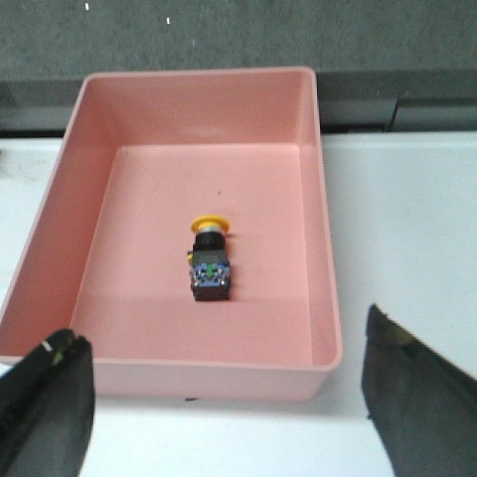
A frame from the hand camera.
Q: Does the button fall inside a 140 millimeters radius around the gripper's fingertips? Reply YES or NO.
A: NO
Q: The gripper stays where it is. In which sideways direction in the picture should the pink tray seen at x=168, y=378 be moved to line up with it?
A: right
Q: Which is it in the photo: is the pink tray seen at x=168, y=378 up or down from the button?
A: down
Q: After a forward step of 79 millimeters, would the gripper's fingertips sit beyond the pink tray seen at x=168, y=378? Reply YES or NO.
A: NO
